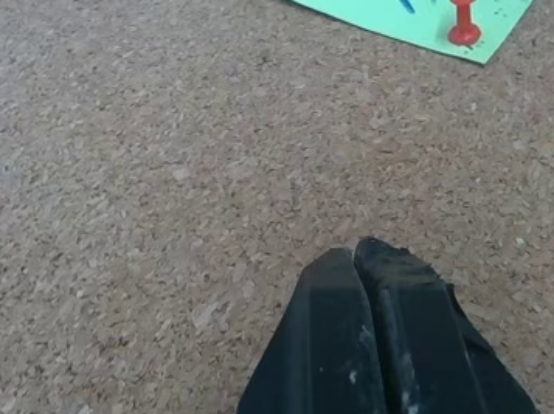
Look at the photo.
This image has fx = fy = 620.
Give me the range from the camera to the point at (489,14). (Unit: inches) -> Depth: 6.0 in.
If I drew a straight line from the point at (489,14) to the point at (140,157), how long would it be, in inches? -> About 3.7 in, straight-line.
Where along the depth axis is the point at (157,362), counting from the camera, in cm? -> Approximately 10.0 cm.
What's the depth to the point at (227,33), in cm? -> Somewhere near 16.2 cm.
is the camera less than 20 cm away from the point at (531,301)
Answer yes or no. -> yes
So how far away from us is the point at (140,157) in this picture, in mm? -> Somewhere near 134 mm.
